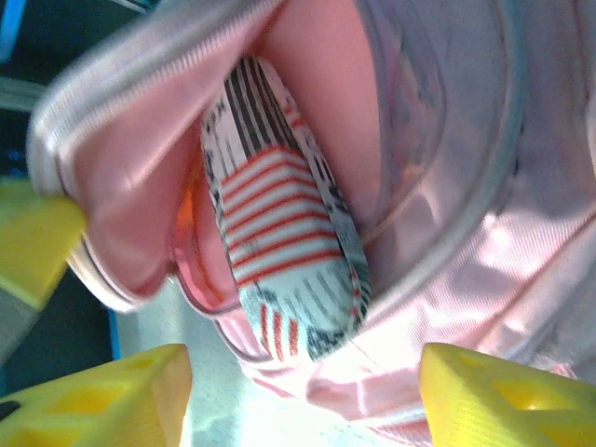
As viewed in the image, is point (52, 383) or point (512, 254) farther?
point (512, 254)

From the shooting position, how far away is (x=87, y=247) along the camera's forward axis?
0.151 m

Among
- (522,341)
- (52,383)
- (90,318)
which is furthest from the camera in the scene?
(90,318)

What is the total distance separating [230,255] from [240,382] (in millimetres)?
317

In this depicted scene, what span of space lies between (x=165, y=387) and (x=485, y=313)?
0.408 feet

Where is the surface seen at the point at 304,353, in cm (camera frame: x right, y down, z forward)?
(0.2, 4.5, 12.9)

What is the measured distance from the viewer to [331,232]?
0.129 m

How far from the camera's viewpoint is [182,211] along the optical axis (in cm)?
24.1

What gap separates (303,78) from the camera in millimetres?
169

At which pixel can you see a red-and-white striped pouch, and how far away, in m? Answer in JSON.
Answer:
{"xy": [279, 247], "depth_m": 0.134}

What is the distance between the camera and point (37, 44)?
1.983 feet

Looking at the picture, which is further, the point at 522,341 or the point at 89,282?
the point at 89,282

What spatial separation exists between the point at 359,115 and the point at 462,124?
0.041 metres

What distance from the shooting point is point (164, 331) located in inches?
21.75

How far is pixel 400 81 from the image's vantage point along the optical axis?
137mm

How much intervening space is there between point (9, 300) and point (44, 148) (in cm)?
5.3

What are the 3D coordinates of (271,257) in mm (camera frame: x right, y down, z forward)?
(-10, 11, 136)

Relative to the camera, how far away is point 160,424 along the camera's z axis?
76 mm
